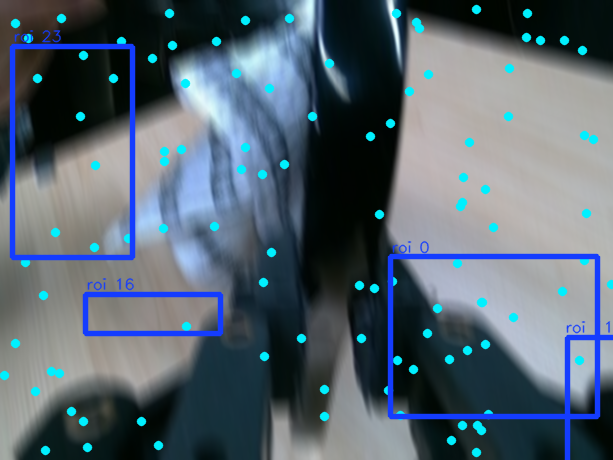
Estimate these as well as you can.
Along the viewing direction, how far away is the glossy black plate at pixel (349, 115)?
68 mm.

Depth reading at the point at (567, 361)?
223 mm.

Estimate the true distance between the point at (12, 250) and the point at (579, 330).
426 mm.

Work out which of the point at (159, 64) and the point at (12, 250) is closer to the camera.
The point at (159, 64).

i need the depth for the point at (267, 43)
190 mm.

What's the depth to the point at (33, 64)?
213 mm.

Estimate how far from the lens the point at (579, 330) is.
234 mm.

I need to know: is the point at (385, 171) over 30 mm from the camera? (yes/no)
Yes.

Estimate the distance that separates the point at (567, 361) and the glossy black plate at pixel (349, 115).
220 mm.

